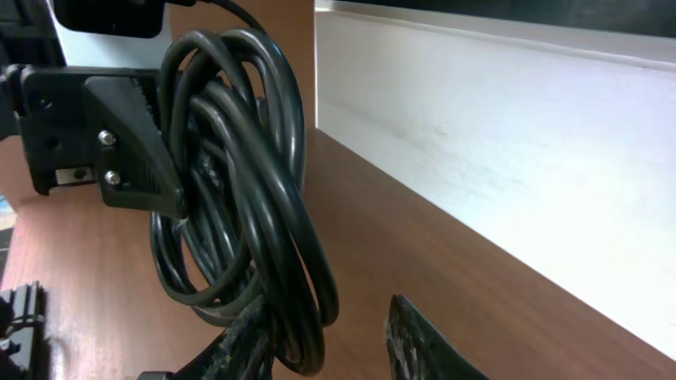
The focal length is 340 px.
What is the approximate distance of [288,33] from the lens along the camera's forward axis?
3.097 feet

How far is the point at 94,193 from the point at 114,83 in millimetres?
810

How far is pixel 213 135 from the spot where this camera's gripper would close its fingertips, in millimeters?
84

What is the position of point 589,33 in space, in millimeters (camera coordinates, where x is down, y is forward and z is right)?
(-222, 485, 364)

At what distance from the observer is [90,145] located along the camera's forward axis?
0.171 metres

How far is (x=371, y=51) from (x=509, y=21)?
12.89 inches

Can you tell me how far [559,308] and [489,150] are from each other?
0.289 m

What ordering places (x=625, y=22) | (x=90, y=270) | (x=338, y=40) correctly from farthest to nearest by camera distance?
(x=338, y=40) > (x=90, y=270) > (x=625, y=22)

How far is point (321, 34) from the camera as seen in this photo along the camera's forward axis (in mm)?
985

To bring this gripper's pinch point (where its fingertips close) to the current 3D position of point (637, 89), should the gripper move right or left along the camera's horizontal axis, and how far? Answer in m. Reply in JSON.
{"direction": "right", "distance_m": 0.382}

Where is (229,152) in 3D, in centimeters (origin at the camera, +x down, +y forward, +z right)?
(-1.0, 9.9, -3.0)

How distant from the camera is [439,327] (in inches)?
20.48

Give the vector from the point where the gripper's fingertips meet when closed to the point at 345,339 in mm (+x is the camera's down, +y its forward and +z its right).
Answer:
(187, 408, 16)

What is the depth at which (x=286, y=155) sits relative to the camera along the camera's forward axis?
0.094 m

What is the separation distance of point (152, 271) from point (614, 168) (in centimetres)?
74.7

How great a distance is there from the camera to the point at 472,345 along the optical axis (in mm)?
495

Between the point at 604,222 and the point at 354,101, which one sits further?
the point at 354,101

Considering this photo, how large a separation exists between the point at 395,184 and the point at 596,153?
1.466 ft

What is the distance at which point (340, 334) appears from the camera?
509 mm

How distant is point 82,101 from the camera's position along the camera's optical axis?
161 millimetres

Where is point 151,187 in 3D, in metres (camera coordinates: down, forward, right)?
(0.000, 0.154, -0.083)

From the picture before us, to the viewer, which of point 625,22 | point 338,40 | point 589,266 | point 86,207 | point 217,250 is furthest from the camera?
point 338,40

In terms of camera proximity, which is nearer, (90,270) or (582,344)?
(582,344)

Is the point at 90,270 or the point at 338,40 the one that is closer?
the point at 90,270

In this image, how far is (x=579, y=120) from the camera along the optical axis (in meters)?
0.494

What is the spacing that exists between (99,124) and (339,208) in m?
0.638

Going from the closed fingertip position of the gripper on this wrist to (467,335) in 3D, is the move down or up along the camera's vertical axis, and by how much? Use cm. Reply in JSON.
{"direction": "down", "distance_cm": 18.5}
